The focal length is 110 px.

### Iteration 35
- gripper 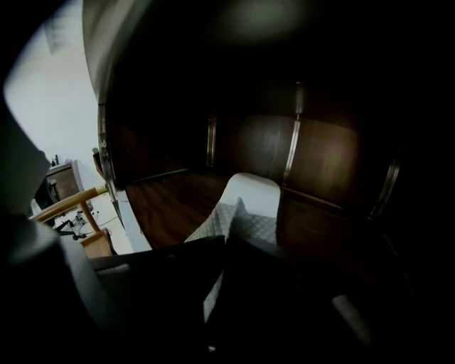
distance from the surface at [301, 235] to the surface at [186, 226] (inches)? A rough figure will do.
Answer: Approx. 7 inches.
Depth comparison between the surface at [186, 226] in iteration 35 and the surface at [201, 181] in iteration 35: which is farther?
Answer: The surface at [201, 181] in iteration 35.
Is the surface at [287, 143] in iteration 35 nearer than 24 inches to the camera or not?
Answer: Yes.

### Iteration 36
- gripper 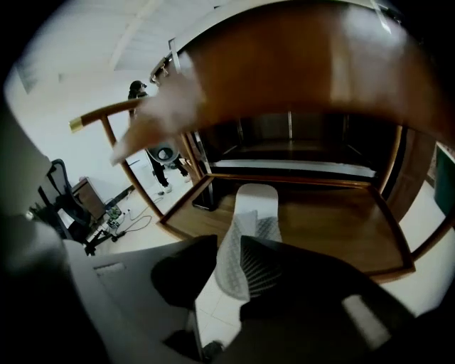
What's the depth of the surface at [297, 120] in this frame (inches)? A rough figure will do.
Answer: Approx. 22 inches.
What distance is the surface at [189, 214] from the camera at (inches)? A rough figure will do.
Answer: Approx. 12 inches.
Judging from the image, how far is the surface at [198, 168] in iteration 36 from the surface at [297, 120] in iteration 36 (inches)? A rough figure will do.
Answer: Approx. 26 inches.
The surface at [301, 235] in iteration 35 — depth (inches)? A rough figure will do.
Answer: Approx. 6 inches.
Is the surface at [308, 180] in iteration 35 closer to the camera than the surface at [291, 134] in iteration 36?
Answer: Yes.
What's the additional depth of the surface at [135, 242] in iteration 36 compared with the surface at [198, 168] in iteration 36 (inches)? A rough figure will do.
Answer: Approx. 13 inches.
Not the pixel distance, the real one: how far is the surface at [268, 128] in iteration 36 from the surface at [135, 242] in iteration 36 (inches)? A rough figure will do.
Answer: Approx. 60 inches.
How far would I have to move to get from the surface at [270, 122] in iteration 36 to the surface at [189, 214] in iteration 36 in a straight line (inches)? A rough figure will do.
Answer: Approx. 29 inches.
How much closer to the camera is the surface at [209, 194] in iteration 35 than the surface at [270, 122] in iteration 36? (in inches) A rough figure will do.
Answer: 16 inches.
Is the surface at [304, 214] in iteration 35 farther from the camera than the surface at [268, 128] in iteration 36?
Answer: No.
